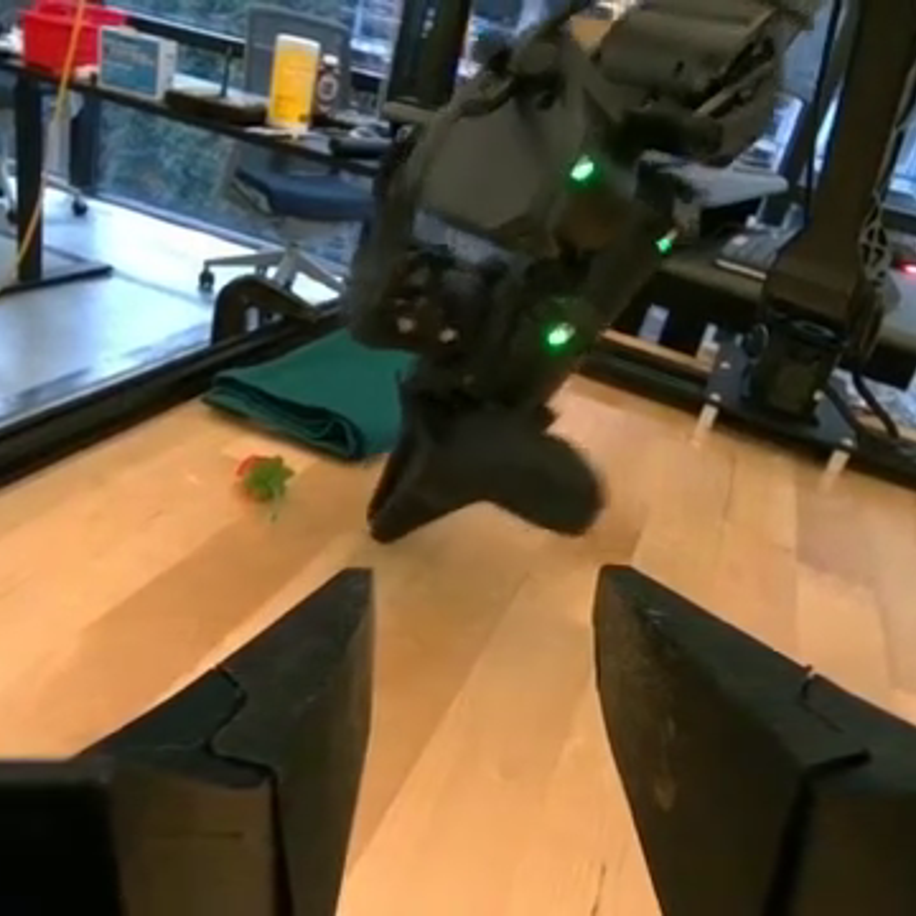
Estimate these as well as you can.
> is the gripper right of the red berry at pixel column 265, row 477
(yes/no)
Yes.
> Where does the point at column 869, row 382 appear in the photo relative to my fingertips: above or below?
Above.
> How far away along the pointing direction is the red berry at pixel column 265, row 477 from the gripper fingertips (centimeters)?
31.4
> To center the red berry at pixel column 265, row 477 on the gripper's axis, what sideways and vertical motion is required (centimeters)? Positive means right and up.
(-9.1, -10.0)
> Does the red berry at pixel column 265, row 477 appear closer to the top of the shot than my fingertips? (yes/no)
Yes.
